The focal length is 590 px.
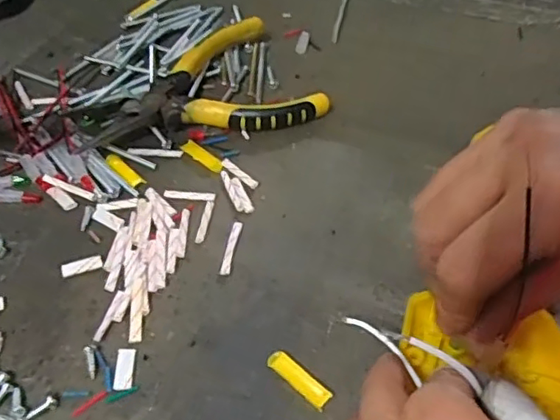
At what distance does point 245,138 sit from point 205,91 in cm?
5.7

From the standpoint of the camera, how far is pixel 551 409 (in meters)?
0.230

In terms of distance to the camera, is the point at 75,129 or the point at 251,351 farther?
the point at 75,129

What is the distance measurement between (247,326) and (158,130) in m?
0.144

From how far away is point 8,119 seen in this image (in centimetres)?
36.1

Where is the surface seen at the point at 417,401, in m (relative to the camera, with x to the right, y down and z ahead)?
(0.038, 0.053, 0.162)

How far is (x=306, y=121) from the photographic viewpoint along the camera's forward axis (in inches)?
13.97

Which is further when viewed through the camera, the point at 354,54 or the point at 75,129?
the point at 354,54

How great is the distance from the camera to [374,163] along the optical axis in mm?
331

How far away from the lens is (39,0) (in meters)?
0.466

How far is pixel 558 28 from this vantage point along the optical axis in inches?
16.47

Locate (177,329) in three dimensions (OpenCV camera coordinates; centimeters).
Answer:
(-4.7, 5.4, 26.7)

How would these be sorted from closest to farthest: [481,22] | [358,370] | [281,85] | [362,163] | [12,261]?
1. [358,370]
2. [12,261]
3. [362,163]
4. [281,85]
5. [481,22]

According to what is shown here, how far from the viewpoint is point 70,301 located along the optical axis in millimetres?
278

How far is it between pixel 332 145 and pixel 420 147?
0.050 meters

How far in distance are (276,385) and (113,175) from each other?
6.12 inches

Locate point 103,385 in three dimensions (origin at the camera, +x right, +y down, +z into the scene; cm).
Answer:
(-7.5, 7.4, 24.9)

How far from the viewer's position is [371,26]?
42.6 centimetres

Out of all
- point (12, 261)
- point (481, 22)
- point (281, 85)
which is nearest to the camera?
point (12, 261)

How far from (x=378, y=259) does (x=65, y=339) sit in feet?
0.491

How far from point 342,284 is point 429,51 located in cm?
20.8

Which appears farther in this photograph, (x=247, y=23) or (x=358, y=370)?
(x=247, y=23)

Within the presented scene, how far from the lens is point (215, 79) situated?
39.2 centimetres
